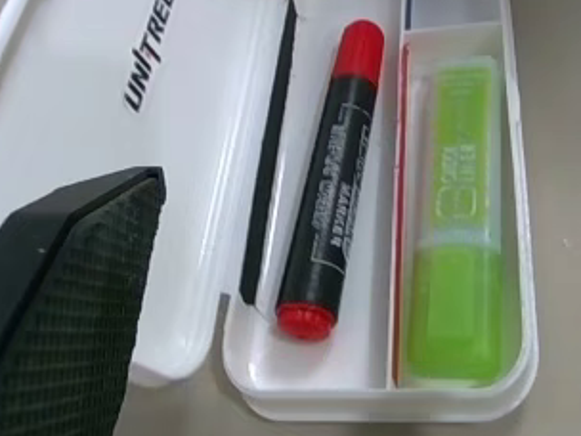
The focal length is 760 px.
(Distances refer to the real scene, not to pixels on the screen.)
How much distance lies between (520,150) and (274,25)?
103 mm

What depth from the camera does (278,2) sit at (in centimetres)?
28.3

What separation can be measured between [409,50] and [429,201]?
0.066m

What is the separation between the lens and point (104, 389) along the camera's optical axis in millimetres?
85

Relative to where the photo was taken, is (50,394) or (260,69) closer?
(50,394)

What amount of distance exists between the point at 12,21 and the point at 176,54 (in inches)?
2.51

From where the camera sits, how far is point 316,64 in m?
0.277

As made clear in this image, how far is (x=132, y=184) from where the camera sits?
3.87 inches

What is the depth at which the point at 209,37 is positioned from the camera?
251mm

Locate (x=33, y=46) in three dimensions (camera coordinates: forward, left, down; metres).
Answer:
(0.183, 0.061, -0.041)

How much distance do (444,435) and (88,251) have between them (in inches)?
6.08

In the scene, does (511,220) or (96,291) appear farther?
(511,220)

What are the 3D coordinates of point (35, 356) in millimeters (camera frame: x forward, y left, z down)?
(69, 22, 12)

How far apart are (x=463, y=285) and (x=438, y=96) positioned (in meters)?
0.070

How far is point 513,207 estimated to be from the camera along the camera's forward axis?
8.88 inches

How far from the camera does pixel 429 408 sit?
206mm

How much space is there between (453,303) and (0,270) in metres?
0.149

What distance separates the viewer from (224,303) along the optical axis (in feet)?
0.781

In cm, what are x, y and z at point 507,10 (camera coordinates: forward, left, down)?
(25.5, -7.6, -7.3)

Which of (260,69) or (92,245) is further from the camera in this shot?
(260,69)

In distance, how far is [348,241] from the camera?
233 millimetres
